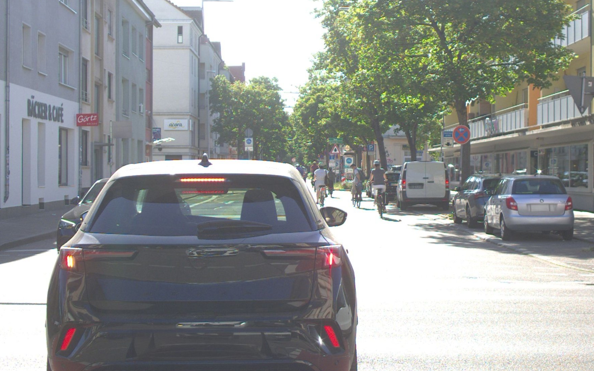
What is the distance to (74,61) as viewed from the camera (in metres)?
42.2

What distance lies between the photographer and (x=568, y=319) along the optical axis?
11358 millimetres

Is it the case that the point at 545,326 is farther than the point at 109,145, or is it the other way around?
the point at 109,145

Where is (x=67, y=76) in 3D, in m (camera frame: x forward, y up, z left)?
(39.48, 3.70, 7.85)

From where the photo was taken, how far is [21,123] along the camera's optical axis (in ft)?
109

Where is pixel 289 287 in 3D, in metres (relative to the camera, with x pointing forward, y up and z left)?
(6.23, -0.54, 0.04)

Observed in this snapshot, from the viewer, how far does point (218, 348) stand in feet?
19.9

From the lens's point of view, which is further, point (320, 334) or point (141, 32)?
point (141, 32)

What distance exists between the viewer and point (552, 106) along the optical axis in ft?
158

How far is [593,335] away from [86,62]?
3480 cm

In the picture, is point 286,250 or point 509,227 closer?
point 286,250

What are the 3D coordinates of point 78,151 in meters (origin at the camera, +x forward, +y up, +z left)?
(43.04, 1.26, 8.13)

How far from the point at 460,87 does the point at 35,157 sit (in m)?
13.5

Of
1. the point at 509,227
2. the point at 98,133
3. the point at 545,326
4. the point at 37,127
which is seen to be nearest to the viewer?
the point at 545,326

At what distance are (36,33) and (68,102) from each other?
14.3 ft

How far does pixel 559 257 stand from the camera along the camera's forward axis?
848 inches

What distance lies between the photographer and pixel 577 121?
45.8m

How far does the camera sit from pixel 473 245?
981 inches

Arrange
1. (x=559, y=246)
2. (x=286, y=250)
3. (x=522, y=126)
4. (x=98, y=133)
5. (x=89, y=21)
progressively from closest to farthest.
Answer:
(x=286, y=250), (x=559, y=246), (x=89, y=21), (x=98, y=133), (x=522, y=126)

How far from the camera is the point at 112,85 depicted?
163 ft

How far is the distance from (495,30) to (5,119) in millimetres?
14220

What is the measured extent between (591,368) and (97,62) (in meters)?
40.0

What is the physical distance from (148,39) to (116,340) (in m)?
55.4
